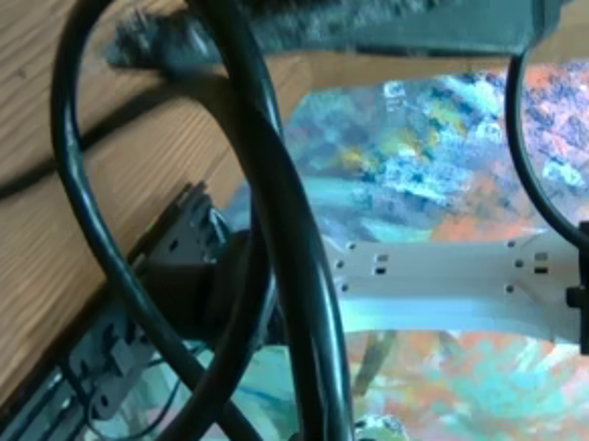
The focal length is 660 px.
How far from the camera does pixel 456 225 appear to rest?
110.3 cm

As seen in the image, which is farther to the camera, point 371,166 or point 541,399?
point 541,399

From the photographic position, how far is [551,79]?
36.23 inches

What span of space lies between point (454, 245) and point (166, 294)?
0.223 meters

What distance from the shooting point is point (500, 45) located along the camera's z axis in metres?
0.125

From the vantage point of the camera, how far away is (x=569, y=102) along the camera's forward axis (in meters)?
0.928

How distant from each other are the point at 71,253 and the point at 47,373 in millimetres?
94

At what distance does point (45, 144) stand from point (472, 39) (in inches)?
17.05

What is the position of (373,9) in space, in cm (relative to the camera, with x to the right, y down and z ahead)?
(1.5, -3.9, 12.0)

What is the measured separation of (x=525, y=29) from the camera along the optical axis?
124 millimetres

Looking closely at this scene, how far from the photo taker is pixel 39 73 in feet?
1.630

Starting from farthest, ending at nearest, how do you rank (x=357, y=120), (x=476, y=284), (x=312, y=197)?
(x=312, y=197) → (x=357, y=120) → (x=476, y=284)

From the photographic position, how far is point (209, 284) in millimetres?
498

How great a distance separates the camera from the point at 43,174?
1.623 feet

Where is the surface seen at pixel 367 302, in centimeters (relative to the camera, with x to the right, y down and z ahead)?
(4.8, 5.4, 42.8)

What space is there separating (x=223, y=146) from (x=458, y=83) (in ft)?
1.348

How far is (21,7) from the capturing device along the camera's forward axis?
485mm

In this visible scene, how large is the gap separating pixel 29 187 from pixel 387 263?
25.9cm

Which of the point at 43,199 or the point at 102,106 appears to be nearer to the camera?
the point at 43,199

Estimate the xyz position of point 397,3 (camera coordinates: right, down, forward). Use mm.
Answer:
(19, -40, 120)

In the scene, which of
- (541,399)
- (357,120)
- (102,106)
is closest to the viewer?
(102,106)

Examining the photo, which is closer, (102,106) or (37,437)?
(37,437)

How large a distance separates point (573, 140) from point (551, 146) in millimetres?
33
